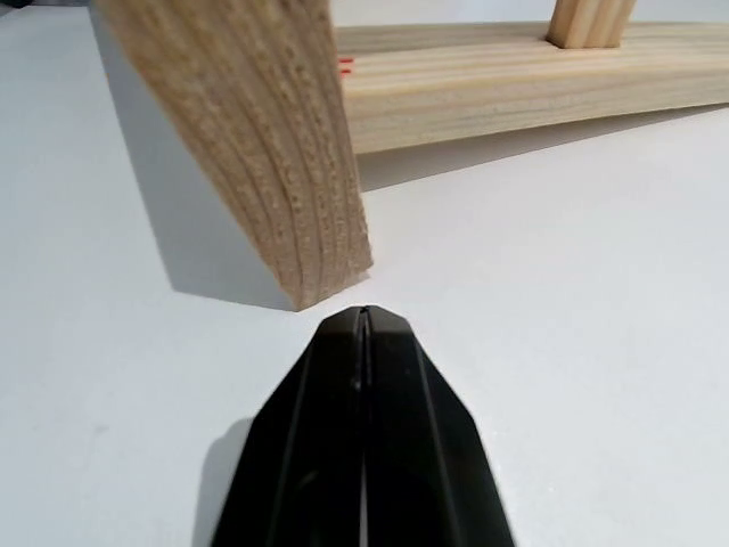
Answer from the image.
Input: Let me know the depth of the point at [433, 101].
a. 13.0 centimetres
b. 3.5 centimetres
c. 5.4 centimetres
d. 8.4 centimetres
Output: a
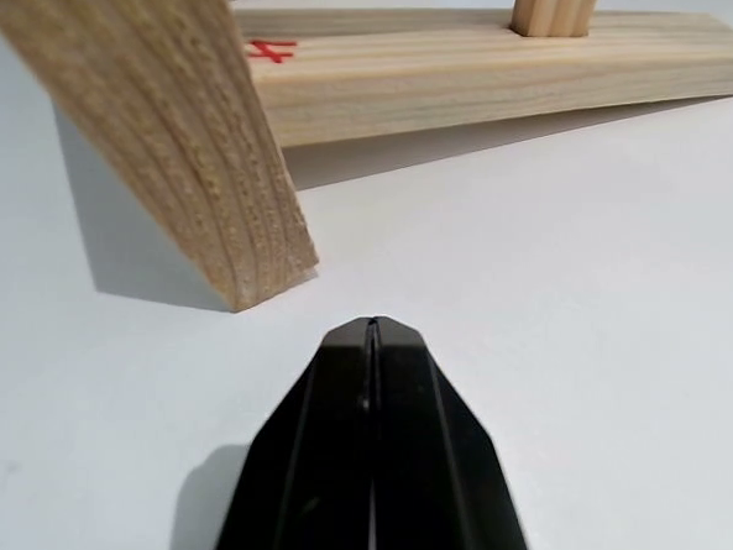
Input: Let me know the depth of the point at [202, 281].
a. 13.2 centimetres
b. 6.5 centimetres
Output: a
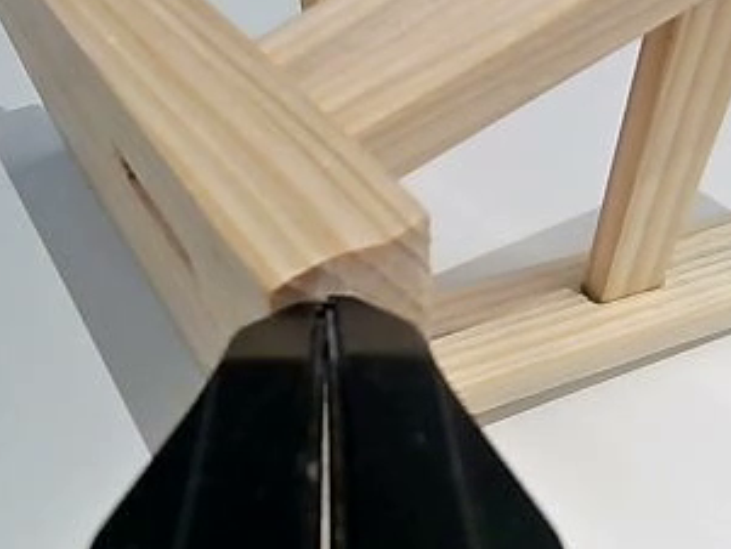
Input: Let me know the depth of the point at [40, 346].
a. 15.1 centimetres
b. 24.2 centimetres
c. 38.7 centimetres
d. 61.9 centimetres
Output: b
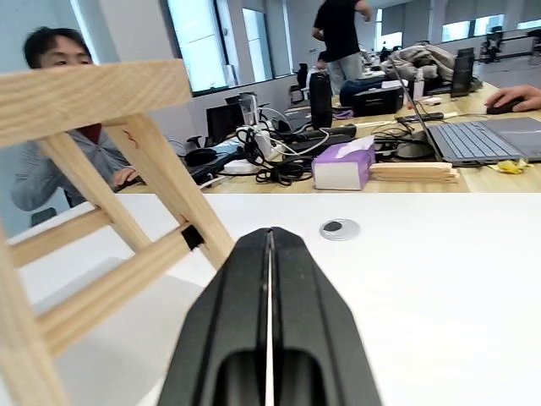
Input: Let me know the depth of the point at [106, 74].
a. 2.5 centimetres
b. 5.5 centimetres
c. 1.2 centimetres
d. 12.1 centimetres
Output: d
